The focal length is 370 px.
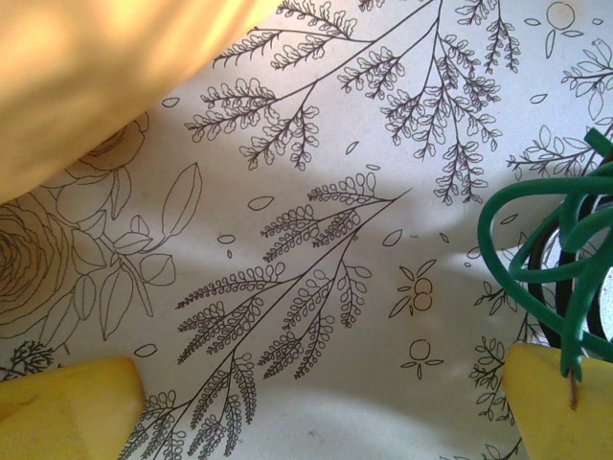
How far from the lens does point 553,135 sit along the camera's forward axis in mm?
108

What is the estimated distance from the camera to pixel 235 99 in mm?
102

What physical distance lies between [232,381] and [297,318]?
2.3cm

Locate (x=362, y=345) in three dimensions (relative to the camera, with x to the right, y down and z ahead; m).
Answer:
(0.014, 0.030, 0.098)

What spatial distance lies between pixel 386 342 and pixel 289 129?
6.3cm

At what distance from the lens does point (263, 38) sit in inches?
4.12

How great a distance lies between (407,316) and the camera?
100mm

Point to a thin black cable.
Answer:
[563, 297]

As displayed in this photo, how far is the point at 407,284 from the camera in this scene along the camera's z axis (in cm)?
10.1

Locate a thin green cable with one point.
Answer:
[532, 240]

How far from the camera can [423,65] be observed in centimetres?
10.7

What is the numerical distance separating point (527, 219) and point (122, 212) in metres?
0.11

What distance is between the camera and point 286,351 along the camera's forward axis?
9.7 centimetres

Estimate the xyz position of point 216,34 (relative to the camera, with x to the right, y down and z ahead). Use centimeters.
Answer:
(-2.2, -4.7, 8.9)

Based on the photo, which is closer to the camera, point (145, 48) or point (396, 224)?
point (145, 48)

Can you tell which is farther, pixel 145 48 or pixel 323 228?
pixel 323 228

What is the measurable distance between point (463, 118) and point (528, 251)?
41 millimetres

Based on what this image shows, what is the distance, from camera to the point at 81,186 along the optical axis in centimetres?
9.7
